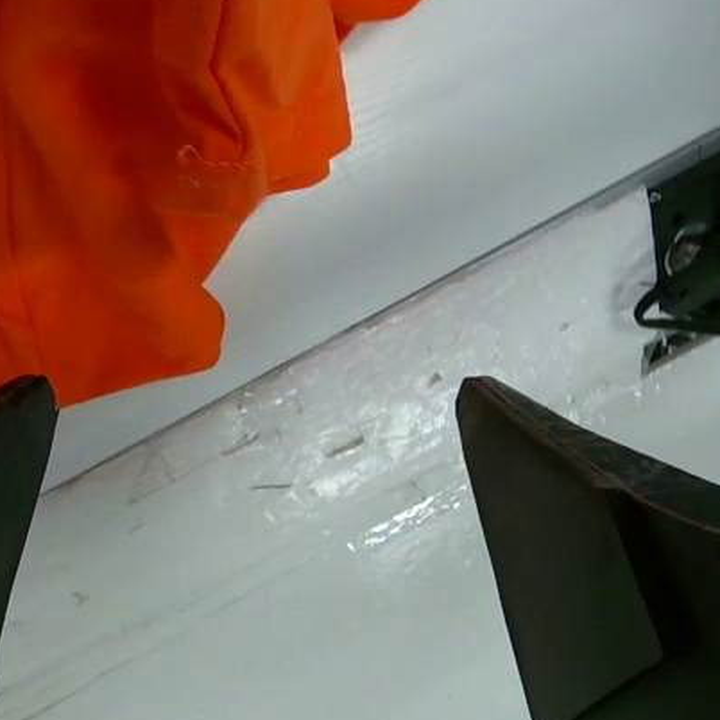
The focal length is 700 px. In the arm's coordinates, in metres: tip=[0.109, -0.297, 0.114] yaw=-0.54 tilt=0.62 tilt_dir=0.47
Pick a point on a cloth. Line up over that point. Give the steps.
Cloth: at (8, 101)
Spot straight below the gripper: (179, 290)
Gap right in the picture ≈ -0.040 m
Gap up in the picture ≈ 0.055 m
Picture right, in the arm's axes = (cos(yaw), sin(yaw)) = (cos(-0.54), sin(-0.54)) = (0.858, -0.514)
Picture up, in the arm's axes = (-sin(yaw), cos(yaw)) = (0.514, 0.858)
Move = gap right × picture right + gap up × picture up = -0.040 × (0.858, -0.514) + 0.055 × (0.514, 0.858) = (-0.006, 0.068) m
Target = tip + move = (0.109, -0.297) + (-0.006, 0.068) = (0.103, -0.229) m
Length of the move = √((-0.006)² + 0.068²) = 0.068 m
Lined up before moving (within 0.02 m)? 0.068 ≥ 0.02, so no
